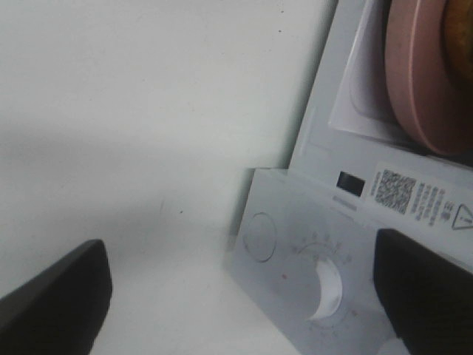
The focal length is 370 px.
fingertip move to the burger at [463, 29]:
right 17.4 cm; up 6.7 cm; forward 19.3 cm
